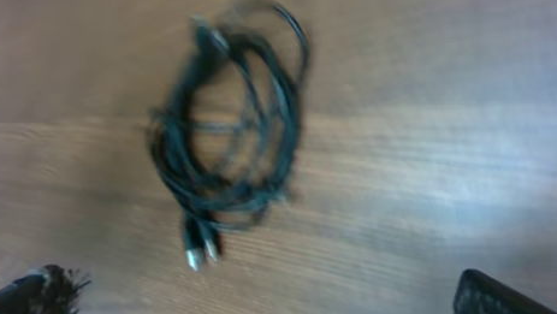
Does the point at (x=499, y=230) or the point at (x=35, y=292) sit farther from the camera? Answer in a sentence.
Given the point at (x=499, y=230) and the point at (x=35, y=292), the farther one from the lens is the point at (x=499, y=230).
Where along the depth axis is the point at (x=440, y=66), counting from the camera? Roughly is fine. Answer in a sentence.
Relative to the camera, the point at (x=440, y=66) sits at a depth of 236 mm.
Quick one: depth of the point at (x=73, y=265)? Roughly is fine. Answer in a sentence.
From the lens, the point at (x=73, y=265) is about 394 mm away.
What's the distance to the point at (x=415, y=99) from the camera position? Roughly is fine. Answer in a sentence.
The distance from the camera to the point at (x=415, y=99) is 242 mm.
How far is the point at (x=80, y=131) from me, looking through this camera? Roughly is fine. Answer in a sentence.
The camera sees the point at (x=80, y=131) at a depth of 411 mm.
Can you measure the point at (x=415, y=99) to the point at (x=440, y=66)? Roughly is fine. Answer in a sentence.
The Euclidean distance from the point at (x=415, y=99) to the point at (x=440, y=66) measures 24 mm.
